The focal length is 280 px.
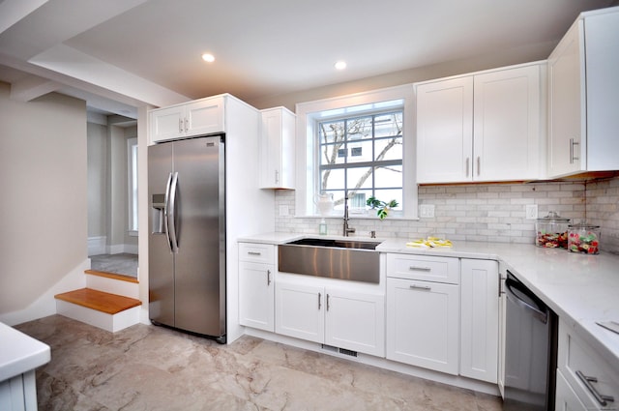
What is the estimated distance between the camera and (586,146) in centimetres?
146

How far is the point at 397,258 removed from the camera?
2.00 meters

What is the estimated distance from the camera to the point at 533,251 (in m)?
1.87

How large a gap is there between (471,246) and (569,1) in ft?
5.42

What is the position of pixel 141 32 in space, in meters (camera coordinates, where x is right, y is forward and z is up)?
(-1.23, 2.04, 1.27)

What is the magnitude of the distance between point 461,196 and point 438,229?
0.34m

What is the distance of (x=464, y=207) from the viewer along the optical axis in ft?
7.86

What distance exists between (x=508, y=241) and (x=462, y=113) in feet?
3.58

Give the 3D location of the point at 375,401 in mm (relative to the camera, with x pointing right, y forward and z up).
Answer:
(416, 1742, -1232)

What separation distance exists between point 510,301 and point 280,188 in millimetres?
2134

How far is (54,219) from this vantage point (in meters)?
3.25

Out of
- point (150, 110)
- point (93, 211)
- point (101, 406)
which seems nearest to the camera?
point (101, 406)

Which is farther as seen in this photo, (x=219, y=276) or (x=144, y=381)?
(x=219, y=276)

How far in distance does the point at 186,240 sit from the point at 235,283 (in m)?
0.60

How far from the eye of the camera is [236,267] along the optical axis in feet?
8.43

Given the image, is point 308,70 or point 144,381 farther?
point 308,70

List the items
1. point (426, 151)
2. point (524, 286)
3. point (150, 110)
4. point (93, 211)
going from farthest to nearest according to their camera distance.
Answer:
point (93, 211)
point (150, 110)
point (426, 151)
point (524, 286)

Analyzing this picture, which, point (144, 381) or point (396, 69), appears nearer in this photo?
point (144, 381)

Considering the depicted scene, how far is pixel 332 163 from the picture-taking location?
3168mm

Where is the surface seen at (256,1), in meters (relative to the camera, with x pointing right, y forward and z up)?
(-0.33, 1.73, 1.27)

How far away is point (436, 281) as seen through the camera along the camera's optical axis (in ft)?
6.17

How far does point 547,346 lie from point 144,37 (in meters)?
2.99

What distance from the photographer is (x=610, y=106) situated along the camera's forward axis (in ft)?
4.64
